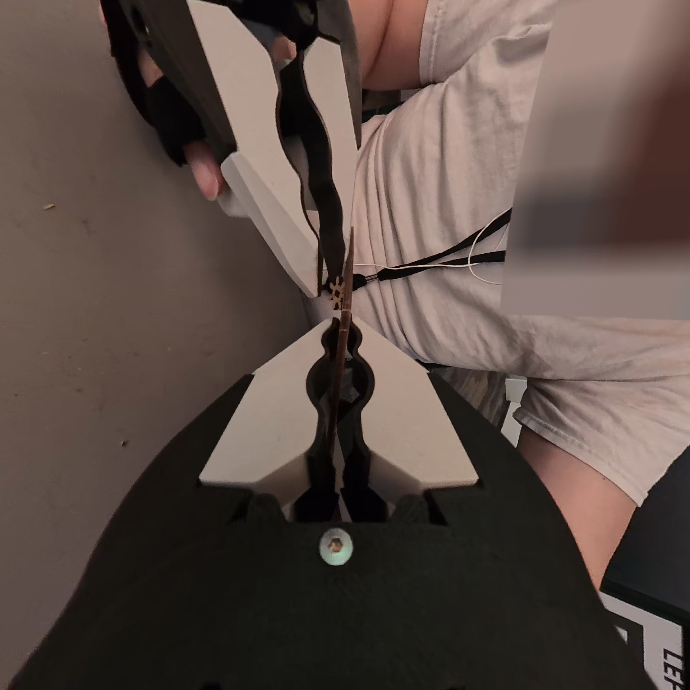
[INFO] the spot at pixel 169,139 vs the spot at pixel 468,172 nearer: the spot at pixel 169,139
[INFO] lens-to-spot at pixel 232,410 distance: 8.2 centimeters
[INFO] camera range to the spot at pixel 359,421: 7.9 centimeters
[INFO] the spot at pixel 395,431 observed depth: 7.5 centimeters
